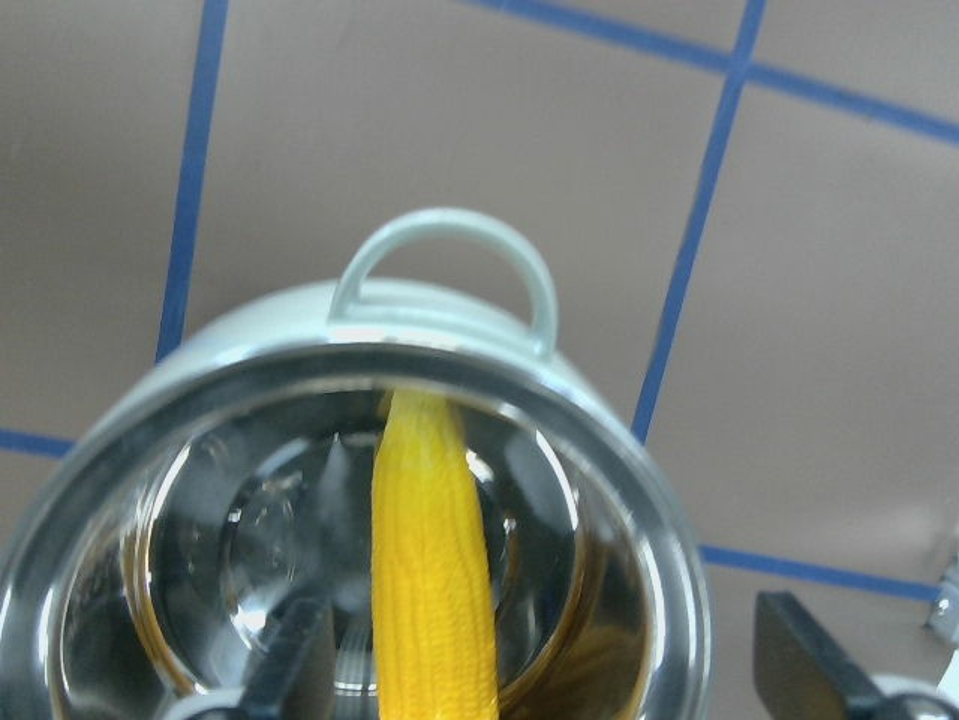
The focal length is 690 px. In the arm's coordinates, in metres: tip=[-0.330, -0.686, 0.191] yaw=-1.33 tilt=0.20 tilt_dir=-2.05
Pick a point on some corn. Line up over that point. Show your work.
Corn: at (435, 636)
Spot straight below the gripper: (472, 445)
Offset right in the picture ≈ -0.018 m
Offset up in the picture ≈ -0.069 m
Picture right, in the arm's axes = (cos(yaw), sin(yaw)) = (cos(-1.33), sin(-1.33)) = (0.238, -0.971)
Picture up, in the arm's axes = (-sin(yaw), cos(yaw)) = (0.971, 0.238)
Move = offset right × picture right + offset up × picture up = -0.018 × (0.238, -0.971) + (-0.069) × (0.971, 0.238) = (-0.071, 0.001) m
Goal = tip + move = (-0.330, -0.686) + (-0.071, 0.001) = (-0.401, -0.685) m
Length of the move = √((-0.071)² + 0.001²) = 0.071 m
Already lined up (within 0.02 m)? 0.071 ≥ 0.02, so no
